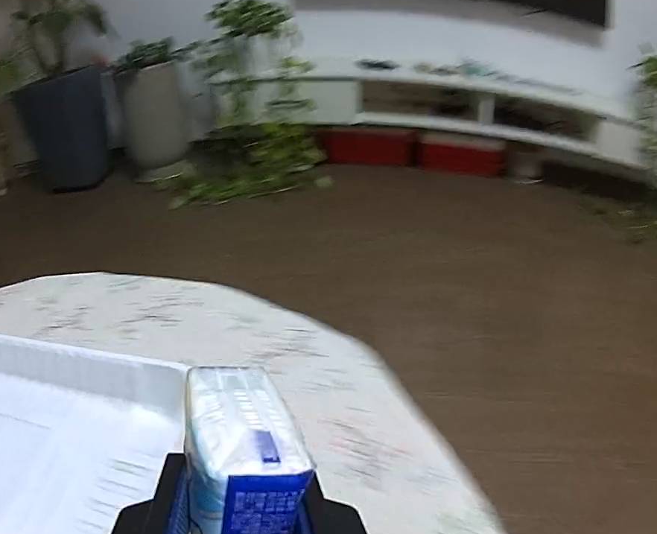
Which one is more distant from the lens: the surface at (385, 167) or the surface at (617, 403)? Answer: the surface at (385, 167)
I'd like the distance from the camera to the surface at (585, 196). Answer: 1.8 meters
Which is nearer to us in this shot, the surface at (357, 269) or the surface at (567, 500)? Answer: the surface at (567, 500)
